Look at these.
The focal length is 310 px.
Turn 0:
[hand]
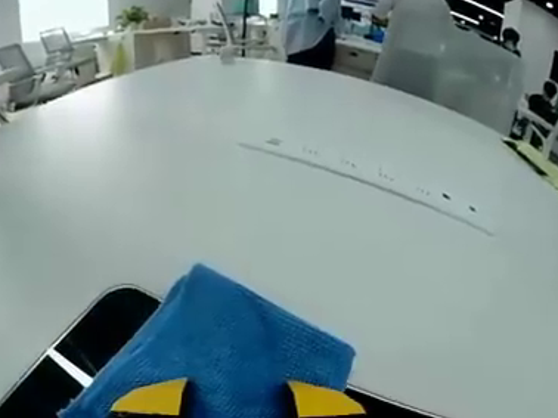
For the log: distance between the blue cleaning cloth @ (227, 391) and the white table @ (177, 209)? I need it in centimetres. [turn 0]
approximately 16.3 centimeters

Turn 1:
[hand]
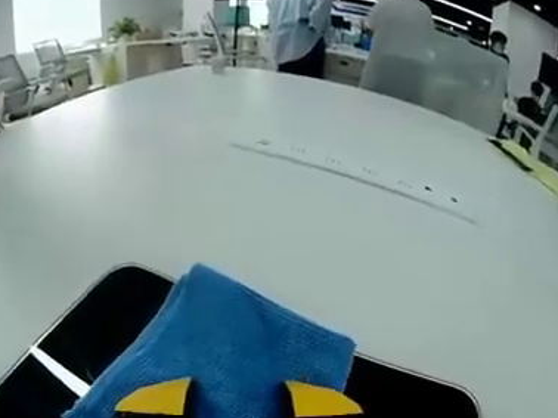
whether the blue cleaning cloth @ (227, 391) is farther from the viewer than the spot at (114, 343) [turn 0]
no

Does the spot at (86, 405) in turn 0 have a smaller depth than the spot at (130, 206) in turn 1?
yes

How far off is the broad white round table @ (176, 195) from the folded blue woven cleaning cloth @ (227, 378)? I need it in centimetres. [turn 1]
approximately 18.7 centimeters

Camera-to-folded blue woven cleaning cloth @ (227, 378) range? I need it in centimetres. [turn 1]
approximately 10.8 centimeters

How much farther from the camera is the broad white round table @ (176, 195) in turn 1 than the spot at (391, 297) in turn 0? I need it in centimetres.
7.0 centimeters

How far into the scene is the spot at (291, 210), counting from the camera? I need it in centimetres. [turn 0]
approximately 25.3 centimeters

